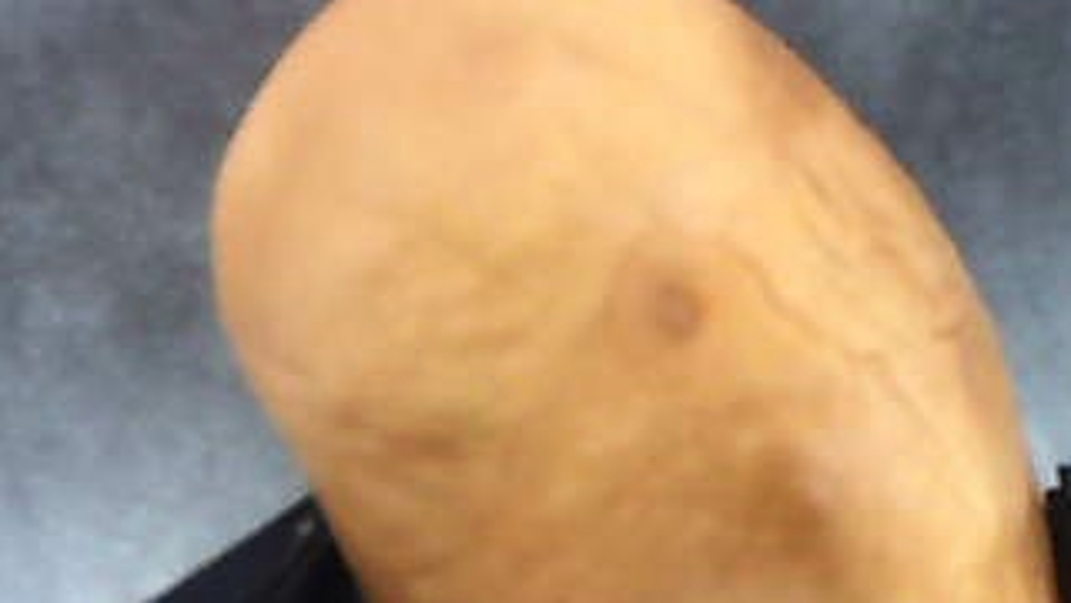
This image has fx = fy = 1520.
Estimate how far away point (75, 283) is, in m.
0.152
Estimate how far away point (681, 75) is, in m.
0.105
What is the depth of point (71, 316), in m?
0.152
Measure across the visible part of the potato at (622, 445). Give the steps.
Real size ≈ 5.1 cm
Opposite edges: (359, 578), (967, 273)
Size in pixels = sqrt((967 - 359)^2 + (578 - 273)^2) = 680 px
